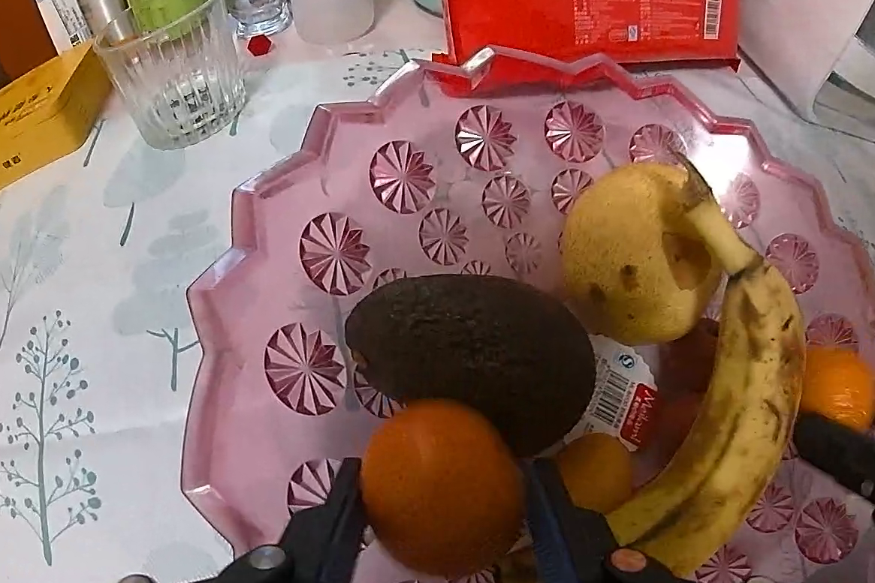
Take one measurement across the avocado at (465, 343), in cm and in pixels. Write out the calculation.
Physical size ≈ 7.6 cm
Opposite edges: (365, 298), (588, 400)
Size in the image = √((588 − 365)² + (400 − 298)²) = 245 px
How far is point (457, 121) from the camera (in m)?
0.17
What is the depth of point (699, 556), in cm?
11.5
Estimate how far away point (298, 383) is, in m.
0.13
